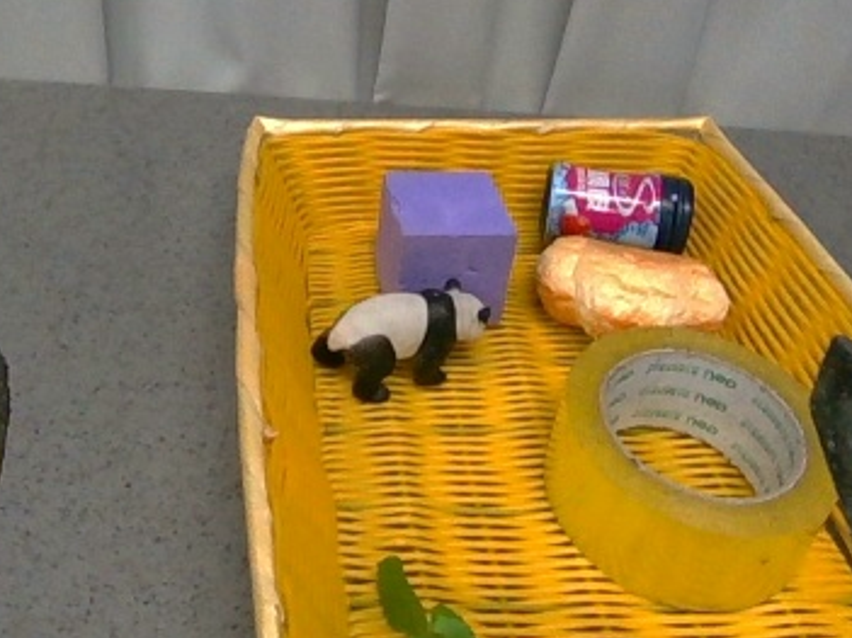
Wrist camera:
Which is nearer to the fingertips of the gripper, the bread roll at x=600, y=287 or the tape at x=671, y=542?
tape

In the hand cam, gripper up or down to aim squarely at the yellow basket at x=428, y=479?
down

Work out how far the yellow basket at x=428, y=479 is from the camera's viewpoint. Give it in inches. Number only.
17.0

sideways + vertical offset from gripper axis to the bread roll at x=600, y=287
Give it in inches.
right: 5.2; down: 8.3

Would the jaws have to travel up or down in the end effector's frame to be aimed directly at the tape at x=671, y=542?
down

